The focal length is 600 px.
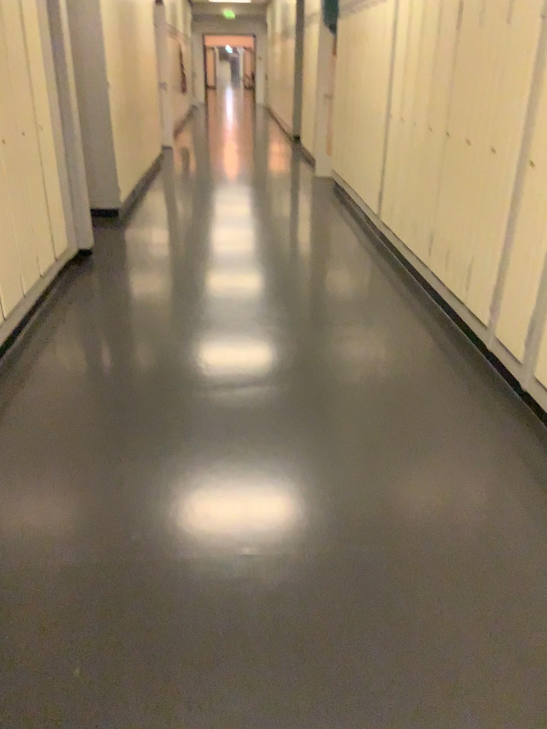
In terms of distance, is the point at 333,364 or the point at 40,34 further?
the point at 40,34

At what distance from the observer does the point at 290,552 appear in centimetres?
181

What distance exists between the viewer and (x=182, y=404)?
2.58m

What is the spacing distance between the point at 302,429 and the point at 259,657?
40.9 inches

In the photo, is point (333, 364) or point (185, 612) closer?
point (185, 612)

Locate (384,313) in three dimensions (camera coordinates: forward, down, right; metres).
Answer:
(3.54, -0.25, 0.66)

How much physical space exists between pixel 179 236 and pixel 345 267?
4.71ft

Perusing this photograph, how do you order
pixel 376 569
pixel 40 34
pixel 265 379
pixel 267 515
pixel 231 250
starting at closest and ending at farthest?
pixel 376 569
pixel 267 515
pixel 265 379
pixel 40 34
pixel 231 250

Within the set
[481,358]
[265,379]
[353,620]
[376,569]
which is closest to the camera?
[353,620]

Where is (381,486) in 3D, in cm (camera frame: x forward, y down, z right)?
(210, 45, 38)

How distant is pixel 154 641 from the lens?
153cm

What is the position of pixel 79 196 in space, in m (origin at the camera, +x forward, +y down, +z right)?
(4.39, -1.16, -1.40)

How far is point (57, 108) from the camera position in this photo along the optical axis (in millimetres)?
3879

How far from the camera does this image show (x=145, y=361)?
292 cm

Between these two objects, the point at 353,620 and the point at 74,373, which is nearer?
the point at 353,620

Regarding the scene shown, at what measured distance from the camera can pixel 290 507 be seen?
1995 mm

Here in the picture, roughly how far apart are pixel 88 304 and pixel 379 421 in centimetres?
198

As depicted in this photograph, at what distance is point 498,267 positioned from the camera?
2.68 meters

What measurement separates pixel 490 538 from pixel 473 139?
6.44 ft

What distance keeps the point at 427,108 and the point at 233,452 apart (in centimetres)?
248

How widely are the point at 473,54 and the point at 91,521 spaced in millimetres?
2706

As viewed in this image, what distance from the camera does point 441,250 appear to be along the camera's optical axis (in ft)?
11.2

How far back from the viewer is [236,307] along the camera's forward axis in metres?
3.56
